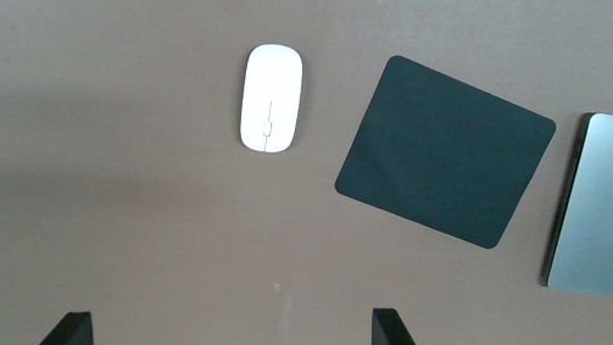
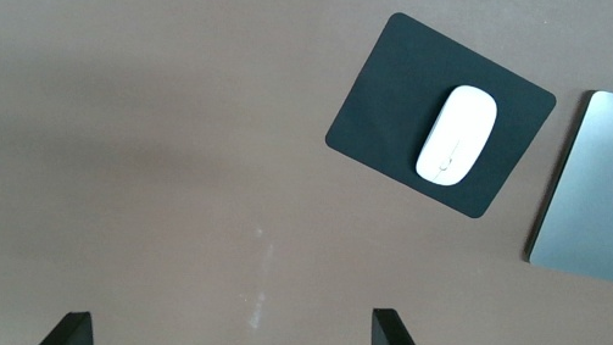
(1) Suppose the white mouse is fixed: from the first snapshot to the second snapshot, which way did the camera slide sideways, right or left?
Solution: left
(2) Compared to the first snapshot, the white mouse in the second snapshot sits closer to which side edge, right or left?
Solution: right
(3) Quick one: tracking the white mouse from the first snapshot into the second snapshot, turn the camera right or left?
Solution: right
